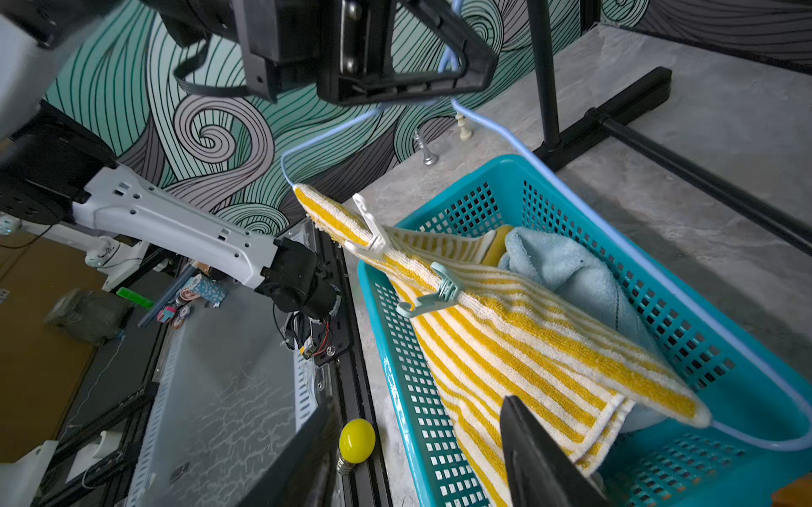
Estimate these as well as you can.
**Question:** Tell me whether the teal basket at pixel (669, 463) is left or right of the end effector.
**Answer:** Right

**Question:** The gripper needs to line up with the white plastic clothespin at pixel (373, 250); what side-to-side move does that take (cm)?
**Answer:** 3.4 centimetres left

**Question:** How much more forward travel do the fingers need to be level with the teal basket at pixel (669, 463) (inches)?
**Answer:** 2.8 inches

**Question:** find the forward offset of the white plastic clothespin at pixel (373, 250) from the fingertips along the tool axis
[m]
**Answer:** 0.147 metres

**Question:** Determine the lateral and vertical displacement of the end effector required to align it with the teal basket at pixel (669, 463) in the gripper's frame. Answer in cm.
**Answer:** 20.2 centimetres right / 15.5 centimetres down

